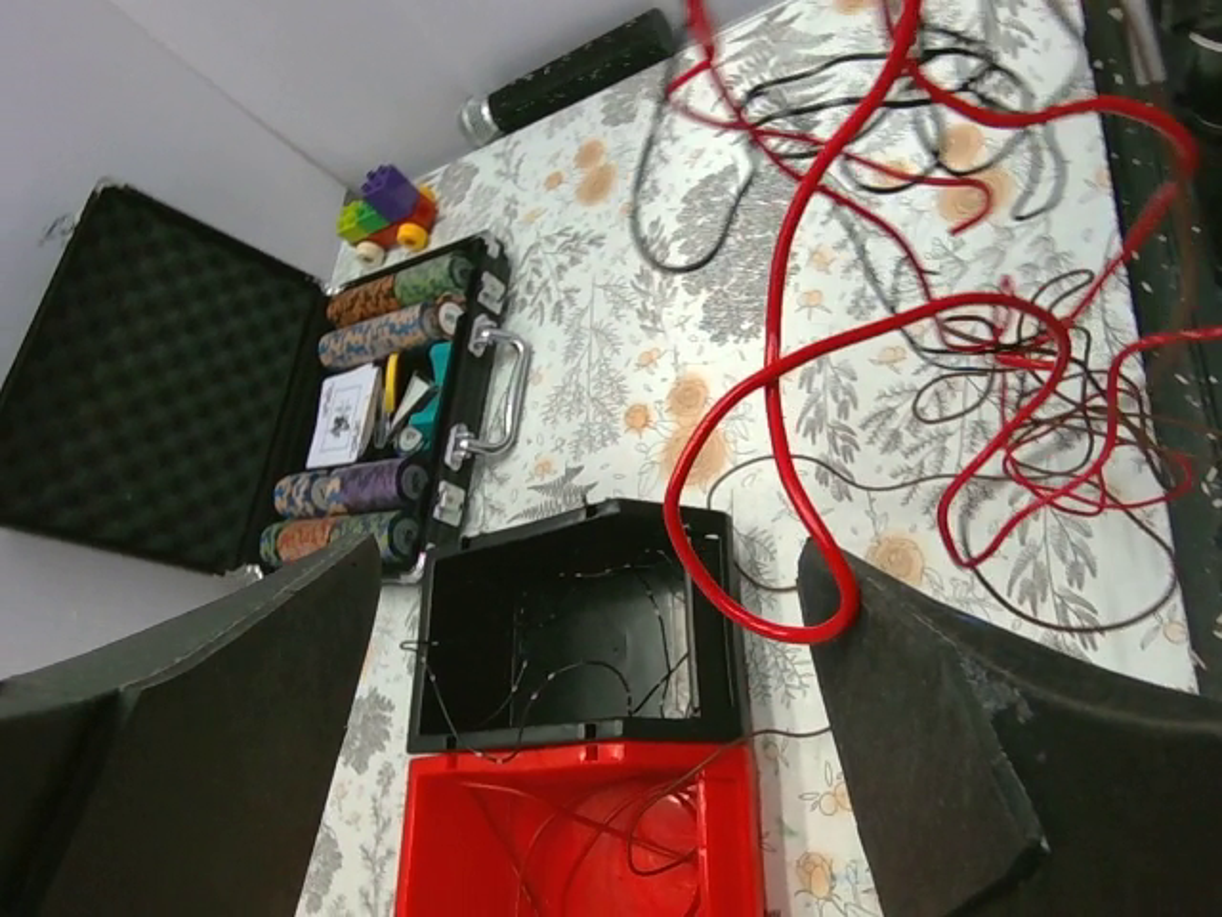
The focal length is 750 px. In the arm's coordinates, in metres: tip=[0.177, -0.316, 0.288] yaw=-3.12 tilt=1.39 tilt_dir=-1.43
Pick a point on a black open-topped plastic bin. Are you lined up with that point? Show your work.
Black open-topped plastic bin: pixel (566, 625)
Going straight down, the gripper lands at: (908, 725)
Gap right in the image ≈ -0.193 m
Gap up in the image ≈ 0.076 m
Image right, in the arm's axes = (cos(yaw), sin(yaw)) = (cos(-3.12), sin(-3.12)) = (-1.000, -0.022)
Image up, in the arm's axes = (-sin(yaw), cos(yaw)) = (0.022, -1.000)
Move = gap right · image right + gap up · image up = -0.193 · (-1.000, -0.022) + 0.076 · (0.022, -1.000) = (0.195, -0.072) m
New position = tip + move = (0.177, -0.316) + (0.195, -0.072) = (0.372, -0.388) m
Distance to move = √(0.195² + (-0.072)²) = 0.208 m
Lined up (within 0.02 m)? 0.208 ≥ 0.02, so no
